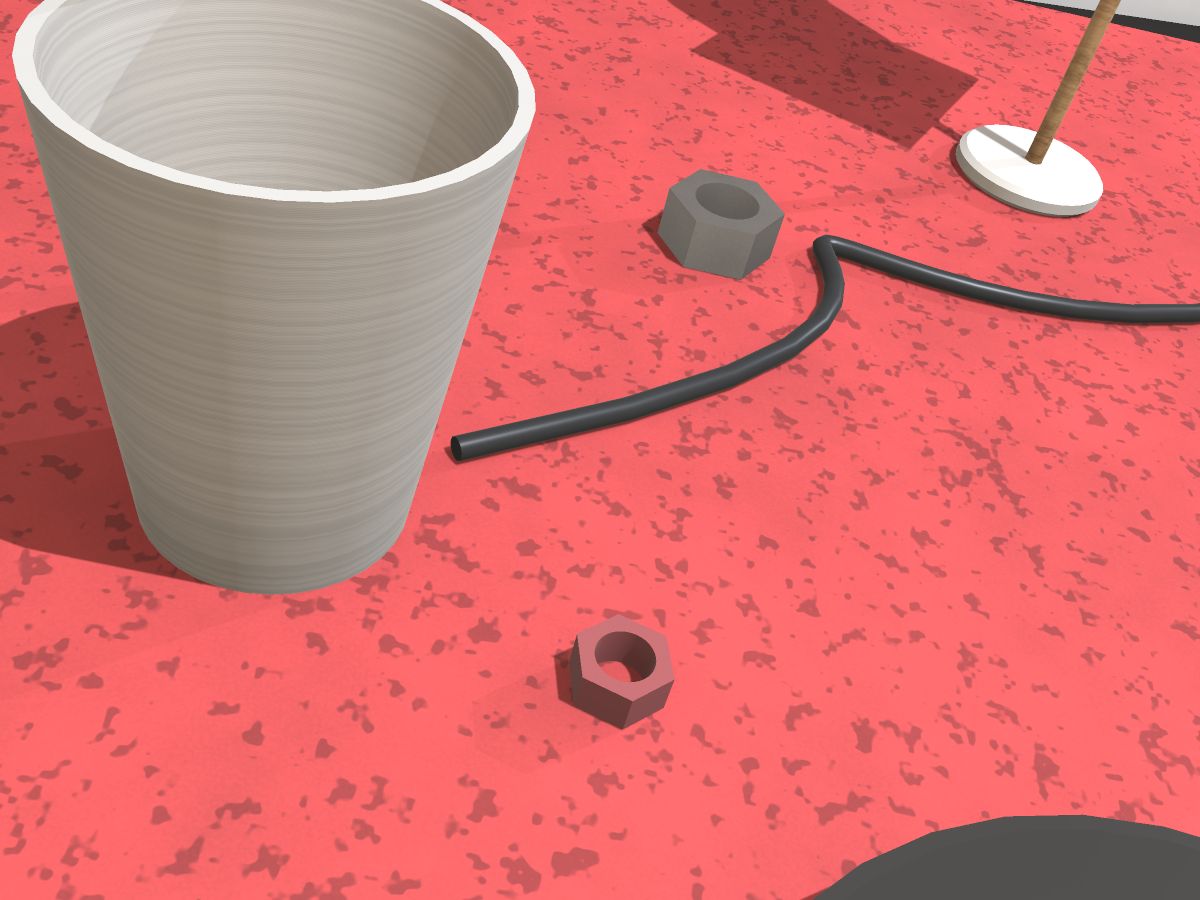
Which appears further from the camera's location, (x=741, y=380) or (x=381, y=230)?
(x=741, y=380)

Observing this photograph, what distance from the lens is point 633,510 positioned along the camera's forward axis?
0.302 metres

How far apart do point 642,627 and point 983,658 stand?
0.085 metres

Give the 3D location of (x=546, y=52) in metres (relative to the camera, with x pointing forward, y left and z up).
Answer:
(0.475, 0.020, 0.152)

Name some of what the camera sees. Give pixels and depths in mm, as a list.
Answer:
- nut (628, 651): 264 mm

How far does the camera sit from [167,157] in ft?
0.823

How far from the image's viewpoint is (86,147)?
0.184 meters

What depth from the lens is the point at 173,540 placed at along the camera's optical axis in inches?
10.03

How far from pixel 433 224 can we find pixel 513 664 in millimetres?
102

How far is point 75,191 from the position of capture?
0.194 metres

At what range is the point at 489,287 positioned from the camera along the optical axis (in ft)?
1.172

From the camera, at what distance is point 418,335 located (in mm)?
220

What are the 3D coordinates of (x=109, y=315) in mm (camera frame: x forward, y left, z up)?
(212, 84, 23)

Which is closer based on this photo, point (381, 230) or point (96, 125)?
point (381, 230)

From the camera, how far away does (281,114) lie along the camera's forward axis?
258 millimetres

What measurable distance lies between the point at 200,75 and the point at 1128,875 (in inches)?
9.20

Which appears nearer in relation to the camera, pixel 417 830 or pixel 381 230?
pixel 381 230

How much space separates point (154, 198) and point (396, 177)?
84 mm
